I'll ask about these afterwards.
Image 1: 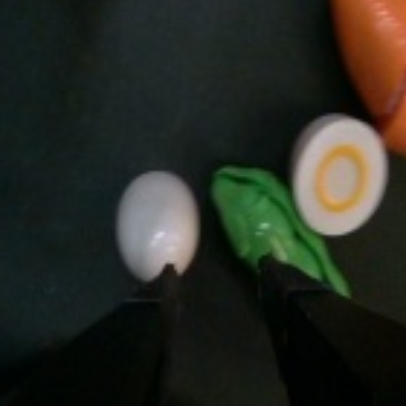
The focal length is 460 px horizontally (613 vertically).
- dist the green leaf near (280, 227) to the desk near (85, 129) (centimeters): 9
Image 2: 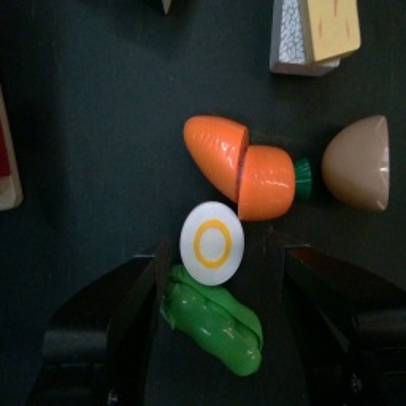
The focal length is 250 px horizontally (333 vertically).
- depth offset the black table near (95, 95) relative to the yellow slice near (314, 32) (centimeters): 3
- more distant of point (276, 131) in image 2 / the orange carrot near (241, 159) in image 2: point (276, 131) in image 2
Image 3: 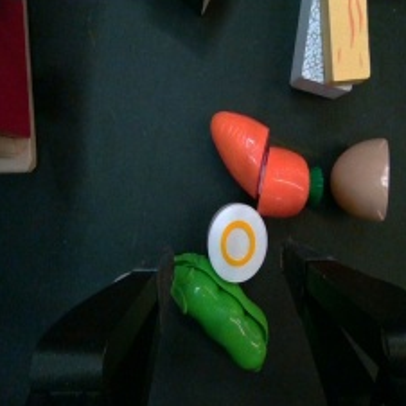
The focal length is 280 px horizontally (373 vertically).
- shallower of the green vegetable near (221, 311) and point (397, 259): green vegetable near (221, 311)
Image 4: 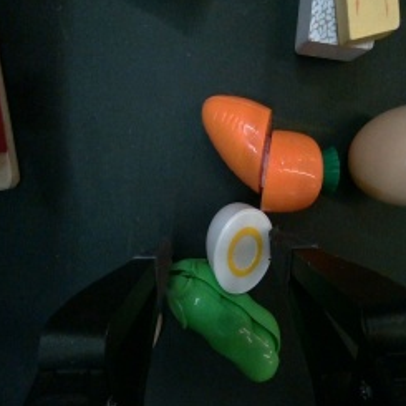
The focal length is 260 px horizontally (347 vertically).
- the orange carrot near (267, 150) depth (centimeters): 14
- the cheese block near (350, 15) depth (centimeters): 13
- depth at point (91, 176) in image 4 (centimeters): 17
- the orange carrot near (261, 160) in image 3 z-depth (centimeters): 17
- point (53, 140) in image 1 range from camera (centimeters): 21
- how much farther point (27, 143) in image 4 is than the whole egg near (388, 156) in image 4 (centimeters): 3
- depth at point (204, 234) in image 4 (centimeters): 17
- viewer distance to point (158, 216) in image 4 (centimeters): 17
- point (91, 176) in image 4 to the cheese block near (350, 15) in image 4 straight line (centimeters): 16
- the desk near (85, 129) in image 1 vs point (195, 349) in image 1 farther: point (195, 349) in image 1
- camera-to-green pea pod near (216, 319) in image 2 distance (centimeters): 16
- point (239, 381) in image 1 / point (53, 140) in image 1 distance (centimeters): 14
